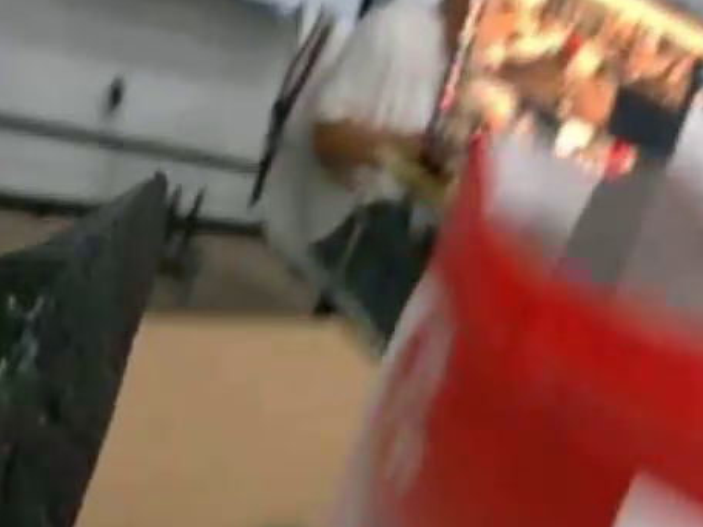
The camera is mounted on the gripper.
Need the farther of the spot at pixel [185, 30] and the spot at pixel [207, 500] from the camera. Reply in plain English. Comparing the spot at pixel [207, 500] and the spot at pixel [185, 30], the more distant object is the spot at pixel [185, 30].
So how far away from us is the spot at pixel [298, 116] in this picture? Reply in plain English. As far as I can tell, the spot at pixel [298, 116] is 6.6 ft from the camera.
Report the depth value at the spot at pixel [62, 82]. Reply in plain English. From where the picture was taken, the spot at pixel [62, 82] is about 9.1 ft away.
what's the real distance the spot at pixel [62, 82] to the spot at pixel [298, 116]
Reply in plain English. Going straight from the spot at pixel [62, 82] to the spot at pixel [298, 116] covers 4.0 ft.
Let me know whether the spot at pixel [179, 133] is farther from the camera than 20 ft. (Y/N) N.
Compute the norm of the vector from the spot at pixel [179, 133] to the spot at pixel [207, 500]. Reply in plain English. The straight-line distance between the spot at pixel [179, 133] and the spot at pixel [207, 500] is 8.8 ft.
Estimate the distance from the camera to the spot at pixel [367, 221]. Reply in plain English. The depth of the spot at pixel [367, 221] is 6.4 ft.
